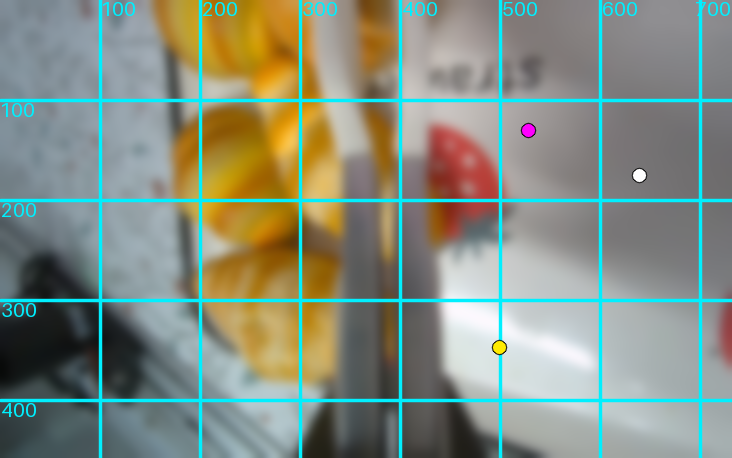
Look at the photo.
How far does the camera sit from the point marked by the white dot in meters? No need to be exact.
0.12
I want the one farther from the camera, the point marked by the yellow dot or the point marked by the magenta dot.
point marked by the yellow dot
